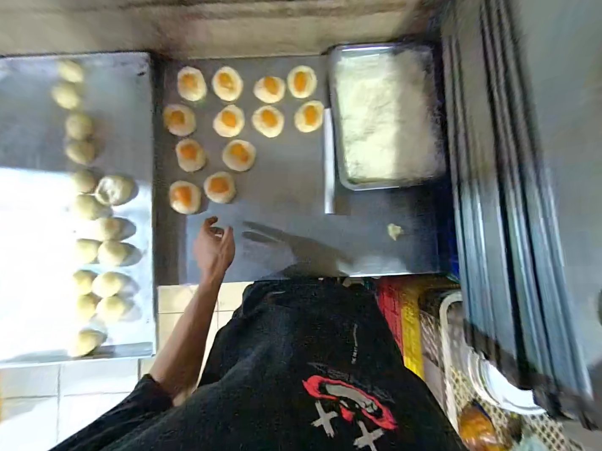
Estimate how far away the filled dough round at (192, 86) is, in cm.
64.5
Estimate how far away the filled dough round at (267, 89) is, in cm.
64.1
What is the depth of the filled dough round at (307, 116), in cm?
63.2
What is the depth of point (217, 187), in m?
0.603
